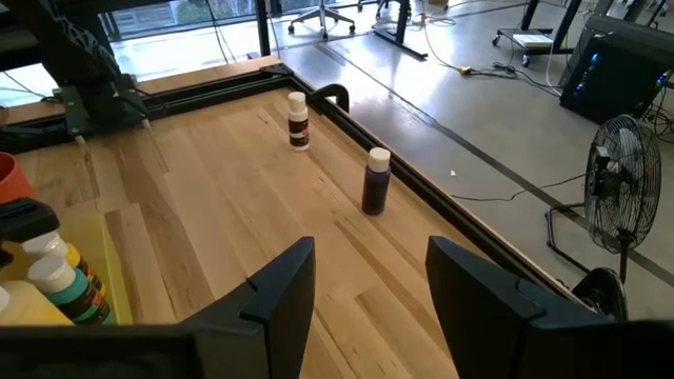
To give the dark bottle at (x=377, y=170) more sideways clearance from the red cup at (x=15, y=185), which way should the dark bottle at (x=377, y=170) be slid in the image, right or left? Right.
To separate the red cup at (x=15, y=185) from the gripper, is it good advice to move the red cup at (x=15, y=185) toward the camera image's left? Yes.
